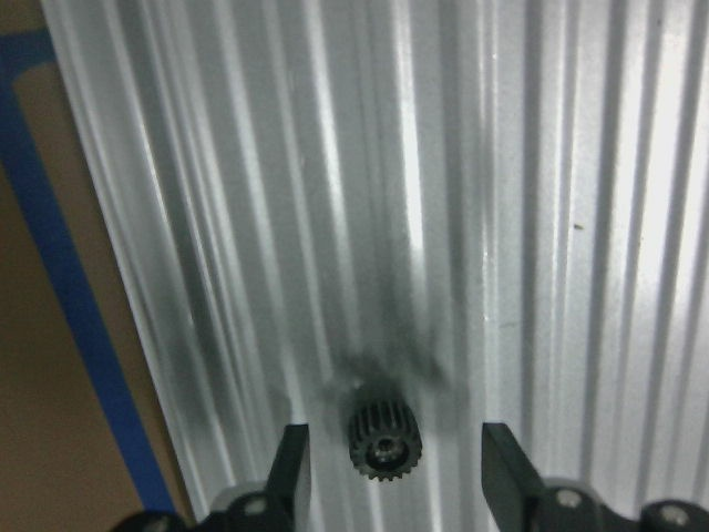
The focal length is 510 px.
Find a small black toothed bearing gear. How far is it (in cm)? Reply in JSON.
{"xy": [384, 438], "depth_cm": 15.1}
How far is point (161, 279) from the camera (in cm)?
13.8
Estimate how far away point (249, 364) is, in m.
0.148
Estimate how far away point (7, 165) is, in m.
0.126
